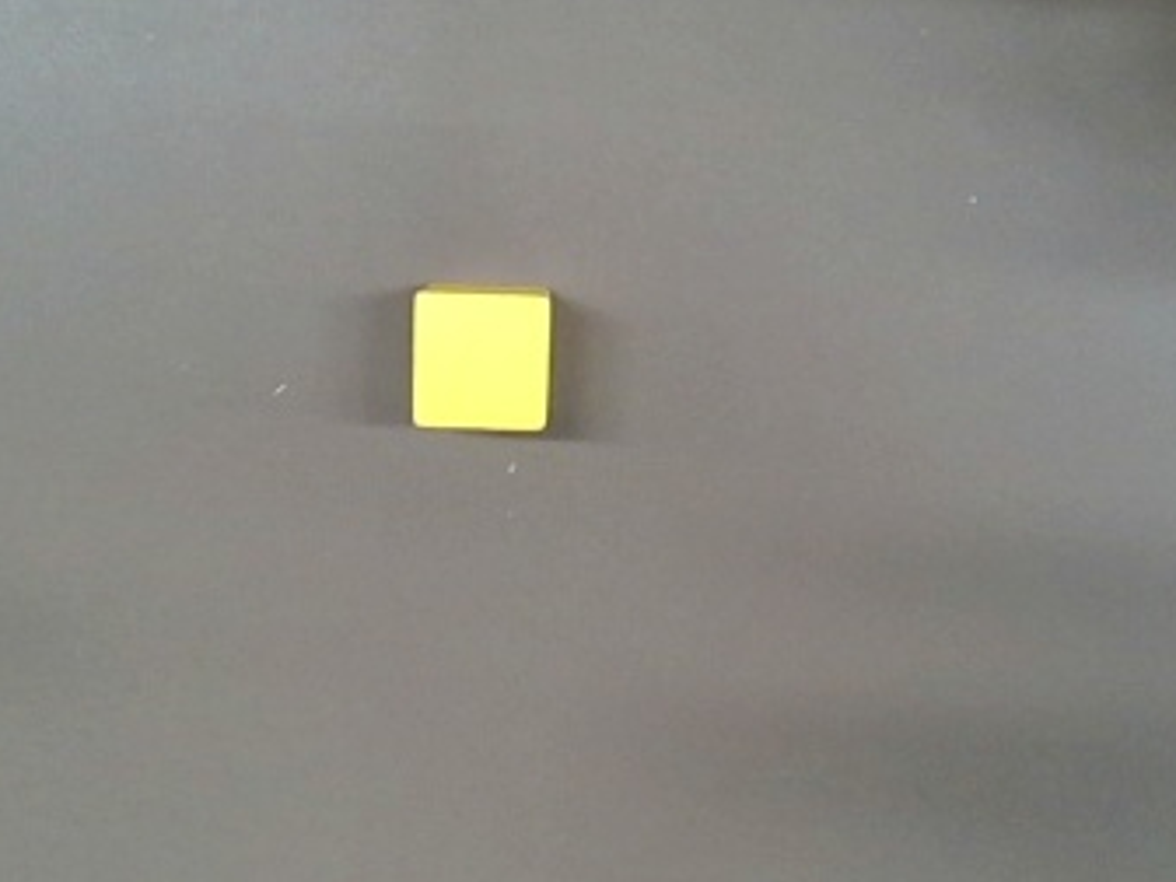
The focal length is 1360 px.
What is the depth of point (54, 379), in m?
0.546
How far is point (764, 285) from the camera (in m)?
0.533
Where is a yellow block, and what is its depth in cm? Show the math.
Position in the image: (477, 334)
Endpoints: (483, 288), (483, 428)
Size in the image = 428 - 288 = 140 px
Real size: about 5.1 cm
Distance from the camera = focal length * real size / size in the image = 1360 * 5.1 / 140 = 49.5 cm
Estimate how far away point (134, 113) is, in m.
0.525
